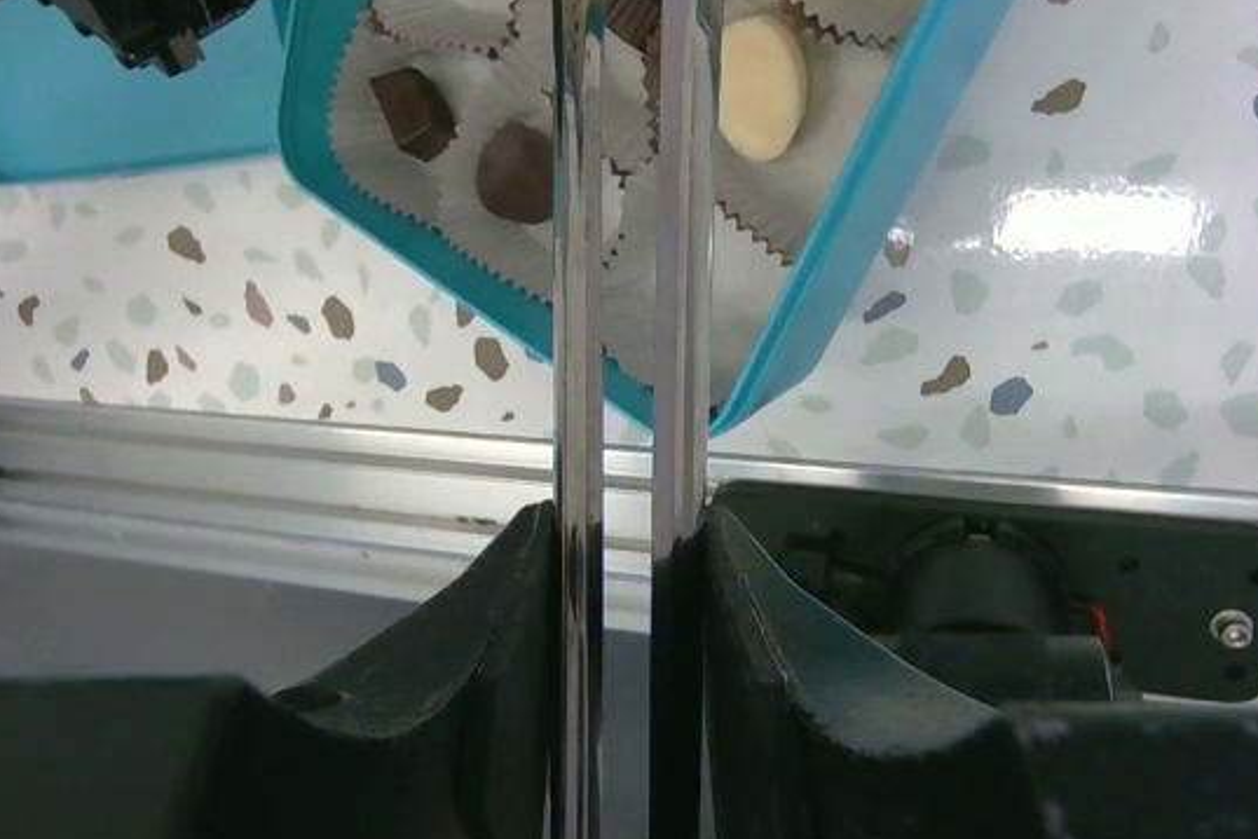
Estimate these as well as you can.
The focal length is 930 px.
How broad is the chocolate located at 413,106? (in centimeters) 2 cm
In this picture, how far from the camera is the teal box located at 830,270? (in centimeters) 22 cm
What is the length of the chocolate located at 413,106 at its widest or tallest, whichever is longer? (in centimeters) 3 cm
